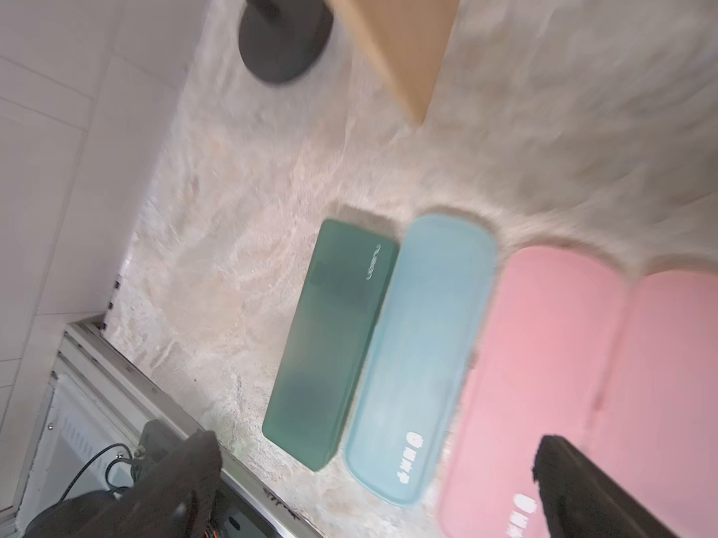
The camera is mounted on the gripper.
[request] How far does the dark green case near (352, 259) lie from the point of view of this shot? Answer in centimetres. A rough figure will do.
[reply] 31 centimetres.
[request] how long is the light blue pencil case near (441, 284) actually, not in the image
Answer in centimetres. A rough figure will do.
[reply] Maybe 23 centimetres.
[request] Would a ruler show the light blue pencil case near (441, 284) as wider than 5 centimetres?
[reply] Yes.
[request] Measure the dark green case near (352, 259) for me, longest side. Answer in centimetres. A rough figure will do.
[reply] I'd put the dark green case near (352, 259) at 21 centimetres.
